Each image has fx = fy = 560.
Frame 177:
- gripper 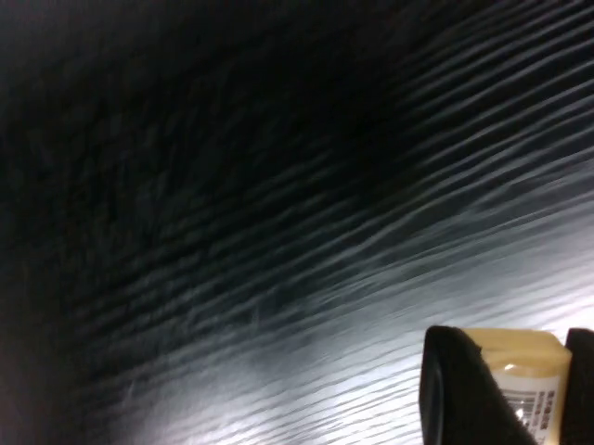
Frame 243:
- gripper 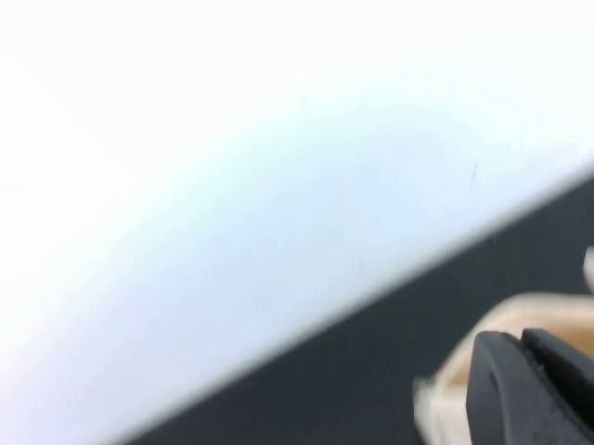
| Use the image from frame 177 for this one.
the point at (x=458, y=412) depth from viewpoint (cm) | 8 |
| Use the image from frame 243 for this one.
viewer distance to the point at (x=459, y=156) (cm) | 68 |
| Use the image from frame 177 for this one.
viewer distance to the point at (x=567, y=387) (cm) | 11 |
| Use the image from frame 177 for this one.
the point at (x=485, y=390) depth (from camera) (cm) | 9 |
